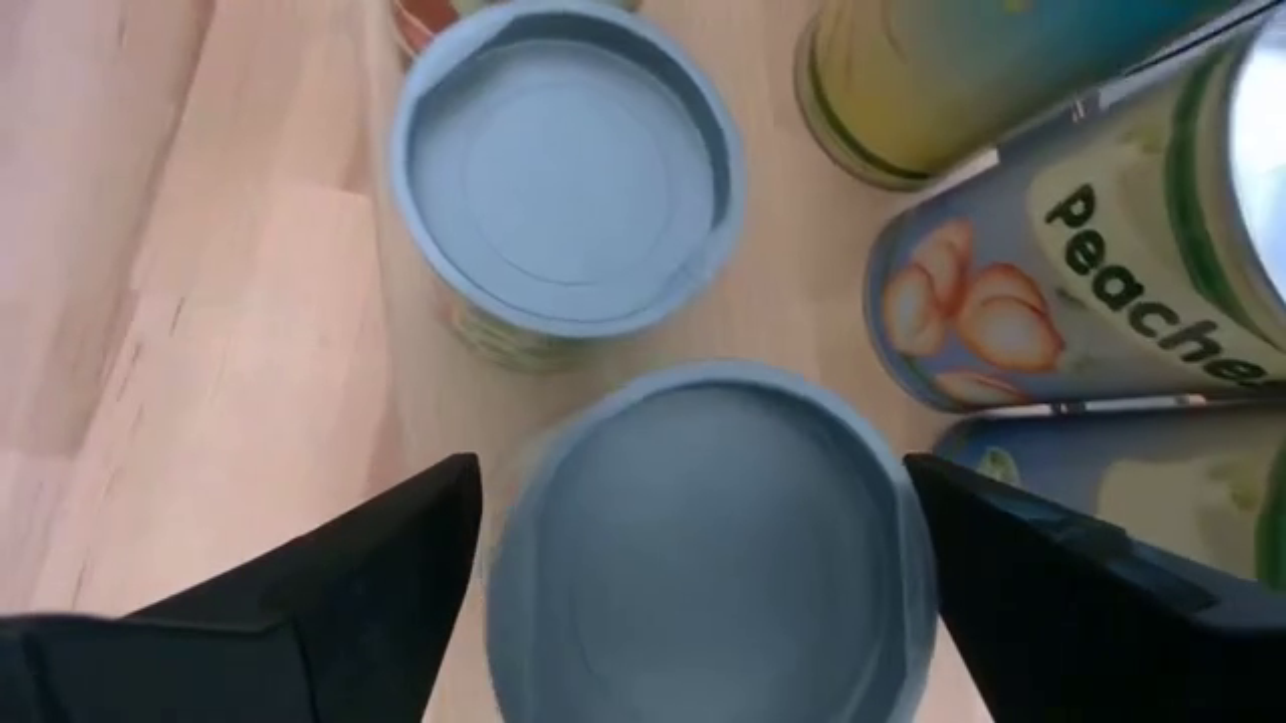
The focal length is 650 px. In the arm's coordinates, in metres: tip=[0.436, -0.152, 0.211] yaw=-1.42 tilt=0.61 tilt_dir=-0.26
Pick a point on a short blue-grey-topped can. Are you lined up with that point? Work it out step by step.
Short blue-grey-topped can: pixel (702, 543)
Spot straight below the gripper: (698, 475)
Gap right in the picture: about -0.002 m
Gap up in the picture: about -0.010 m
Picture right, in the arm's axes = (cos(yaw), sin(yaw)) = (cos(-1.42), sin(-1.42)) = (0.150, -0.989)
Picture up, in the arm's axes = (-sin(yaw), cos(yaw)) = (0.989, 0.150)
Move = gap right * picture right + gap up * picture up = -0.002 * (0.150, -0.989) + (-0.010) * (0.989, 0.150) = (-0.010, 0.000) m
Goal = tip + move = (0.436, -0.152) + (-0.010, 0.000) = (0.426, -0.152) m
Length of the move = sqrt((-0.010)^2 + 0.000^2) = 0.010 m
Lined up (within 0.02 m)? 0.010 < 0.02, so yes
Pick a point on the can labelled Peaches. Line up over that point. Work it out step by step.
Can labelled Peaches: pixel (1088, 282)
Spot straight below the gripper: (698, 475)
Gap right in the picture: about 0.080 m
Gap up in the picture: about 0.038 m
Picture right, in the arm's axes = (cos(yaw), sin(yaw)) = (cos(-1.42), sin(-1.42)) = (0.150, -0.989)
Picture up, in the arm's axes = (-sin(yaw), cos(yaw)) = (0.989, 0.150)
Move = gap right * picture right + gap up * picture up = 0.080 * (0.150, -0.989) + 0.038 * (0.989, 0.150) = (0.050, -0.073) m
Goal = tip + move = (0.436, -0.152) + (0.050, -0.073) = (0.486, -0.225) m
Length of the move = sqrt(0.050^2 + (-0.073)^2) = 0.088 m
Lined up before the move (within 0.02 m)? 0.088 >= 0.02, so no
